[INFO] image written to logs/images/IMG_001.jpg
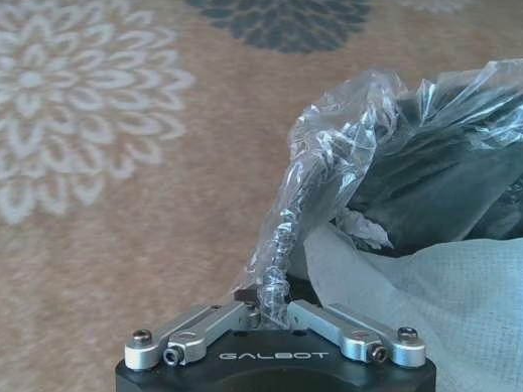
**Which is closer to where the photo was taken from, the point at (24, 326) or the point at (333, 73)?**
The point at (24, 326) is the nearer one.

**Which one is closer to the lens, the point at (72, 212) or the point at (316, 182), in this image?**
It looks like the point at (316, 182) is nearer.

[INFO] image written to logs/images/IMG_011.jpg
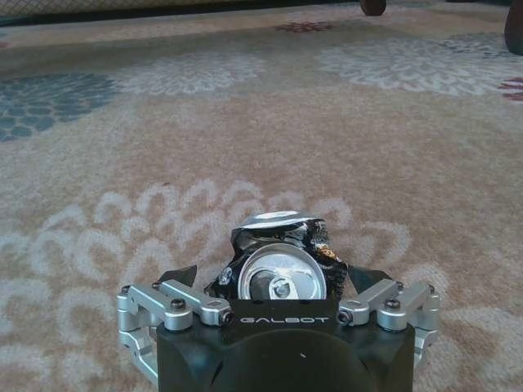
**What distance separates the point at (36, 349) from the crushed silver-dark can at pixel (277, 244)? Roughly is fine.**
Estimated: 6 inches.

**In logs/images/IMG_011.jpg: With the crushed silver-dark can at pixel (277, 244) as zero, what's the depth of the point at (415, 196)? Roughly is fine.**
About 4 inches further away.

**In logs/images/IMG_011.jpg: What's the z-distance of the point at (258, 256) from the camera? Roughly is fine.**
Estimated at 8 inches.

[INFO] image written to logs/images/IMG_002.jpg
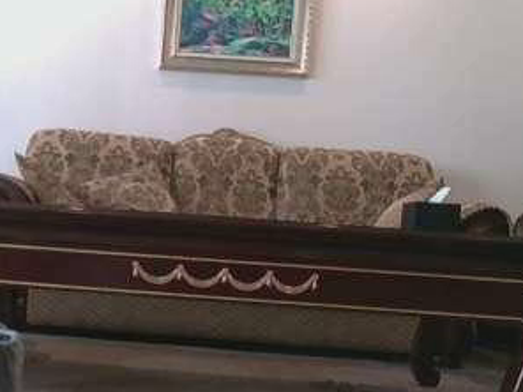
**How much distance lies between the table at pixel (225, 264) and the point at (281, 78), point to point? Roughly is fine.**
Straight line: 91 inches.

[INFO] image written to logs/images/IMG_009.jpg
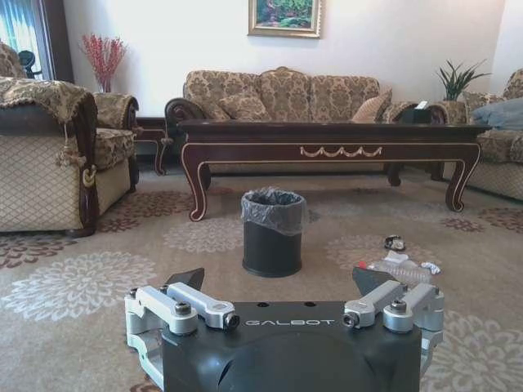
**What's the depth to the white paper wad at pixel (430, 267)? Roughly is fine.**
Around 47 inches.

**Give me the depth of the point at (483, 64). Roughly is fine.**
I'd estimate 149 inches.

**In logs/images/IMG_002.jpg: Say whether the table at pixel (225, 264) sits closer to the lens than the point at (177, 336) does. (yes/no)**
Yes.

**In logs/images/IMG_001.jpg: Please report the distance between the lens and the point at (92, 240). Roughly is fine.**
Depth: 18 inches.

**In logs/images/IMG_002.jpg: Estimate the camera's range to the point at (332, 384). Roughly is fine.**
Close to 91 inches.

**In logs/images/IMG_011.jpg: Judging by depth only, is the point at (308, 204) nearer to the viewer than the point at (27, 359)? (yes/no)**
No.

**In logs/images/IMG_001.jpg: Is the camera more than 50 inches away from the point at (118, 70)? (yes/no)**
No.

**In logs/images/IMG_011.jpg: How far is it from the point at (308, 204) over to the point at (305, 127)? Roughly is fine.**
It comes to 7 inches.

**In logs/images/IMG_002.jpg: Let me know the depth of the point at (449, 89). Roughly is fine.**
155 inches.

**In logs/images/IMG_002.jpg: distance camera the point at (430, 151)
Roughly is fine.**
The point at (430, 151) sits about 153 inches away.

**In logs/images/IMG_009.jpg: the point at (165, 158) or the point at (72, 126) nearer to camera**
The point at (72, 126) is closest.

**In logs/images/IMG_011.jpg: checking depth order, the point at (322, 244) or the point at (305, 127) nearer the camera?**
It looks like the point at (322, 244) is nearer.

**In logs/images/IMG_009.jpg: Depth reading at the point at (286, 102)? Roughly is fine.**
About 131 inches.

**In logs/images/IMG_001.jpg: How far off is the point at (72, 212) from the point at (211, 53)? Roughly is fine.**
Around 13 inches, point to point.

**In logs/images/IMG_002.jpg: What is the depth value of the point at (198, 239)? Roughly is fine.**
The depth is 66 inches.

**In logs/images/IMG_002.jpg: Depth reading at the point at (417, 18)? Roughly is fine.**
Somewhere near 155 inches.

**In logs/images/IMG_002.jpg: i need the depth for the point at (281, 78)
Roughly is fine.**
Estimated at 152 inches.

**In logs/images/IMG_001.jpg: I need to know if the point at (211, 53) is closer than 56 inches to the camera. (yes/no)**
Yes.

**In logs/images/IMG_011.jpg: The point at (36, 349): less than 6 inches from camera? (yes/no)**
No.

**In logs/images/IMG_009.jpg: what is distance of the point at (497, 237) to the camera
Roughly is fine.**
Looks like 60 inches.

